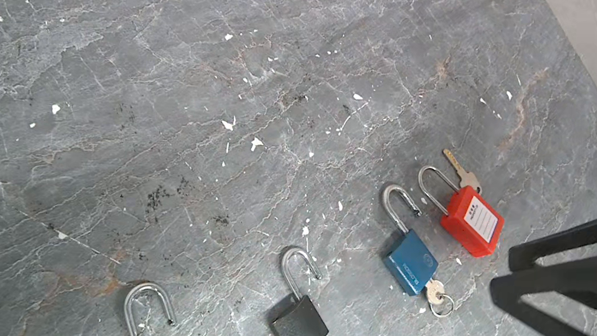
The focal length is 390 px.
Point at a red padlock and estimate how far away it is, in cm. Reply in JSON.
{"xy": [470, 220], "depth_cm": 32.9}
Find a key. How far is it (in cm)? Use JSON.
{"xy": [467, 177], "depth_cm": 37.0}
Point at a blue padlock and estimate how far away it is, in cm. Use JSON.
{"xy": [413, 265], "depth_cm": 29.8}
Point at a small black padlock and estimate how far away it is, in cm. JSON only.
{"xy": [298, 327], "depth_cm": 25.1}
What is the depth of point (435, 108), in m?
0.385
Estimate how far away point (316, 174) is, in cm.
30.8
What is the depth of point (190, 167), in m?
0.270
